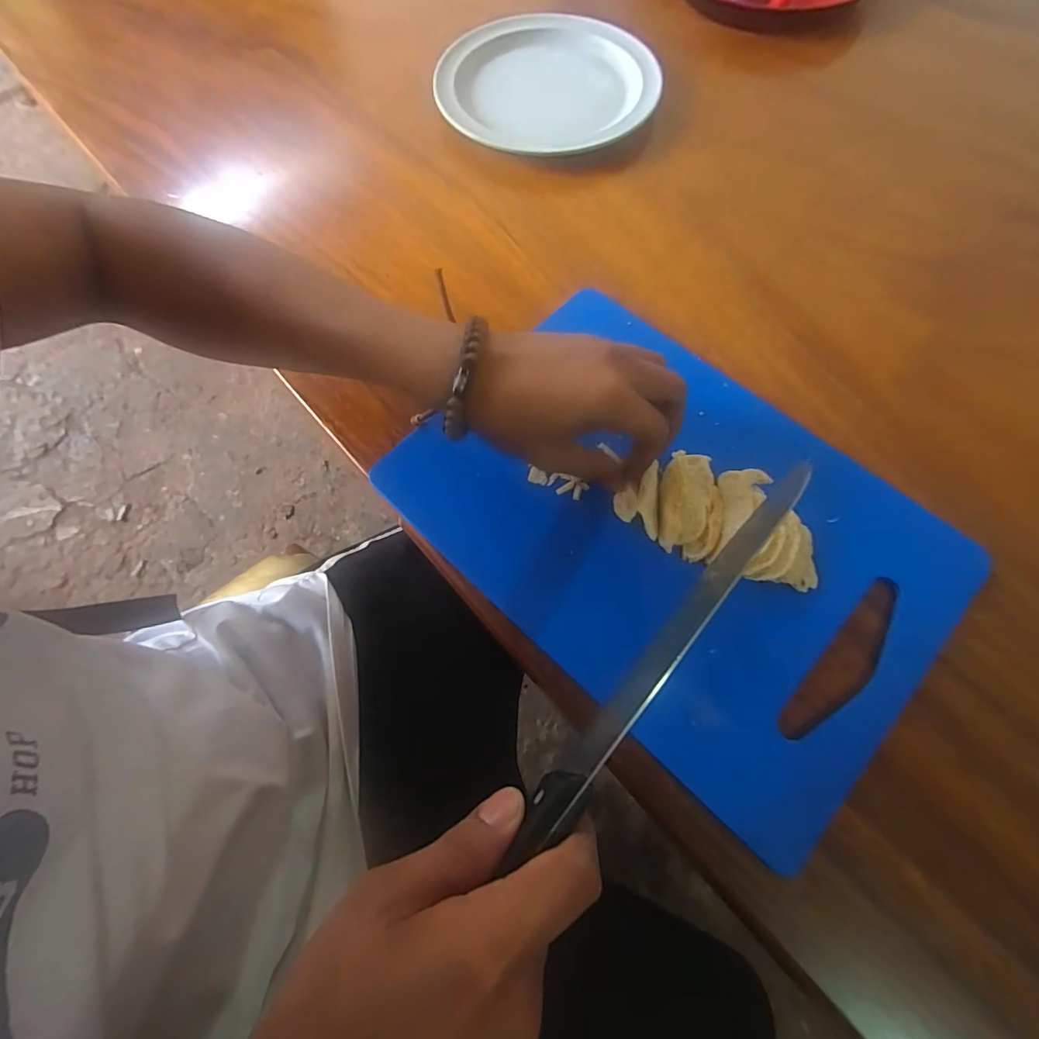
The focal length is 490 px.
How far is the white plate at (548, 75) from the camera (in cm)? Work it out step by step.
Edge pixels: (432, 84), (663, 84)
True span ≈ 23.0 cm
Apparent span = 663 - 432 = 231 px
Depth = focal length × true span / apparent span = 490 × 23.0 / 231 = 48.8 cm
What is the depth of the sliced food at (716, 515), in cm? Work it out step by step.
Edge pixels: (613, 497), (813, 556)
True span ≈ 13.4 cm
Apparent span = √((813 - 613)² + (556 - 497)²) = 209 px
Depth = focal length × true span / apparent span = 490 × 13.4 / 209 = 31.4 cm
